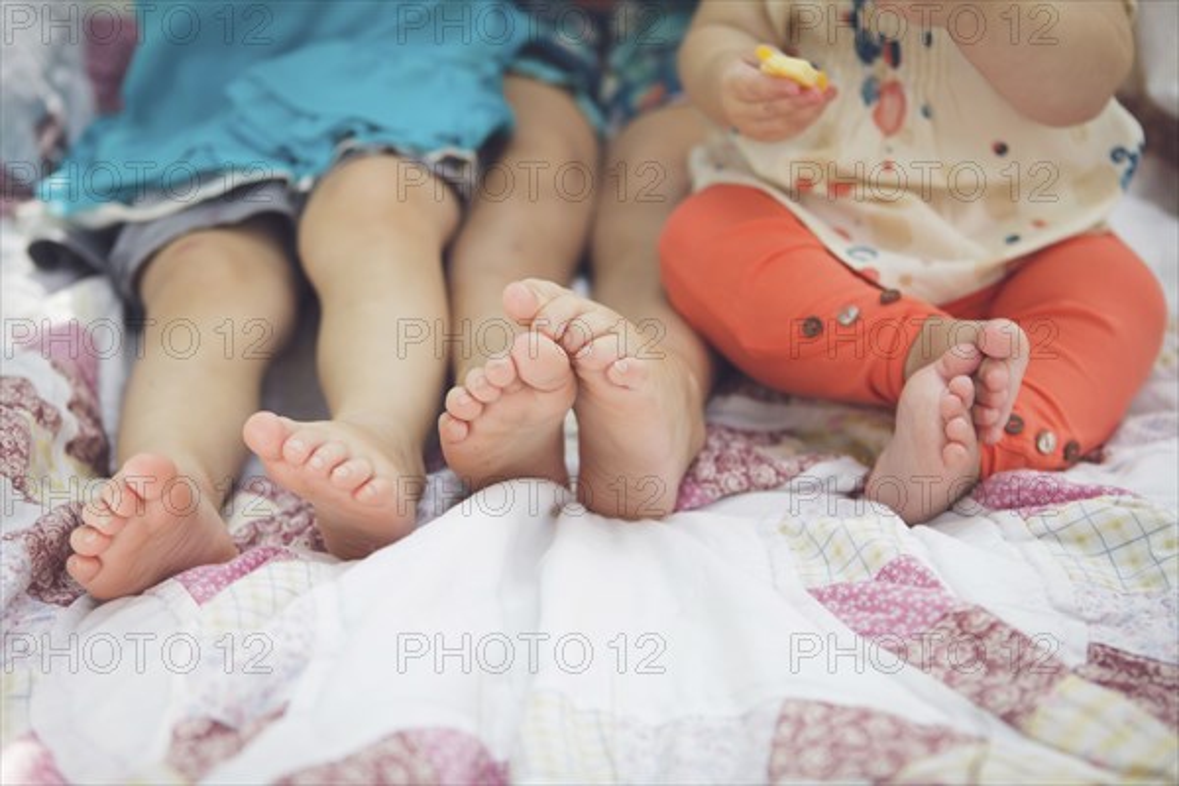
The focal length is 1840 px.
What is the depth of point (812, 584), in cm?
89.1
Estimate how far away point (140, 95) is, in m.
1.25
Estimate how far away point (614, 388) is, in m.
0.91
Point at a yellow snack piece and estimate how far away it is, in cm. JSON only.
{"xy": [790, 67], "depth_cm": 102.0}
